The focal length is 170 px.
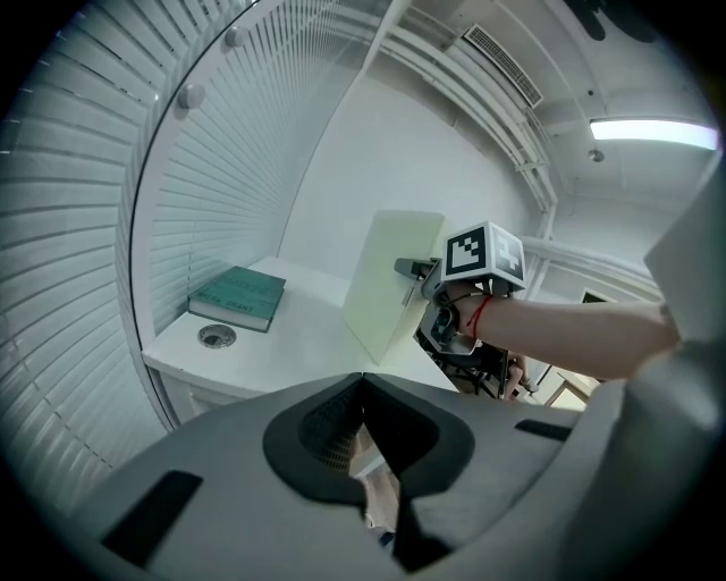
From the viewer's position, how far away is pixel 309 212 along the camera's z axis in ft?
3.946

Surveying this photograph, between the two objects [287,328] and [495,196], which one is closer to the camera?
[287,328]

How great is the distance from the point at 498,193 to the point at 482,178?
0.397m

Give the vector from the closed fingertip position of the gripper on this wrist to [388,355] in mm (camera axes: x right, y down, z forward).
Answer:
(46, 84, 237)

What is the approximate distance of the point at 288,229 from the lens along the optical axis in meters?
1.185

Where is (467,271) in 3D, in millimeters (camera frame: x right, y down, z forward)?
(114, -21, 169)

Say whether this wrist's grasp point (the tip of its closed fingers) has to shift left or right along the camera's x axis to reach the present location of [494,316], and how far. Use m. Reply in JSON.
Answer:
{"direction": "right", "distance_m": 0.131}

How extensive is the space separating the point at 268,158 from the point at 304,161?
2.001 feet

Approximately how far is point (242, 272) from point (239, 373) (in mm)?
340

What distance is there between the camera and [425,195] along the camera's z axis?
1468 mm

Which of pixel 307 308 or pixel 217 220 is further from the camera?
pixel 307 308

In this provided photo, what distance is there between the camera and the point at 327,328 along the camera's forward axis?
0.422 metres

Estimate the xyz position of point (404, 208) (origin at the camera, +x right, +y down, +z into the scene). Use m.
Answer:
(0.375, -0.748, 1.443)

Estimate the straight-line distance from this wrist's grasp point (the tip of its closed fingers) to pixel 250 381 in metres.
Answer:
0.206

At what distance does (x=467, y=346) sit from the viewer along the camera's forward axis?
0.218 metres

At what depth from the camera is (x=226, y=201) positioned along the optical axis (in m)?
0.324

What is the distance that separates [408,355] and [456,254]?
33.3 cm

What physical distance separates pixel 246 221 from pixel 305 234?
79.2 centimetres

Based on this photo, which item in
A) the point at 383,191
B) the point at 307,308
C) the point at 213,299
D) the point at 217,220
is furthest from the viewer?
the point at 383,191

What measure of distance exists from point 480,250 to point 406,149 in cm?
169.2

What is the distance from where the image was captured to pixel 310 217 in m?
1.214

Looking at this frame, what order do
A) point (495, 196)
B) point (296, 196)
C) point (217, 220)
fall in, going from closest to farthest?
point (217, 220) → point (296, 196) → point (495, 196)

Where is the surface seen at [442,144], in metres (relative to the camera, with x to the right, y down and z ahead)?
(0.826, -1.511, 1.358)

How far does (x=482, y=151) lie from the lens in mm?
1528

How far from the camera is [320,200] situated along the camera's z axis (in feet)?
3.938

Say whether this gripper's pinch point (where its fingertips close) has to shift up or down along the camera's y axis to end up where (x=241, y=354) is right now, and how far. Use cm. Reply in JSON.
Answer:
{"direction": "down", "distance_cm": 5.1}

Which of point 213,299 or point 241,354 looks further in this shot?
point 213,299
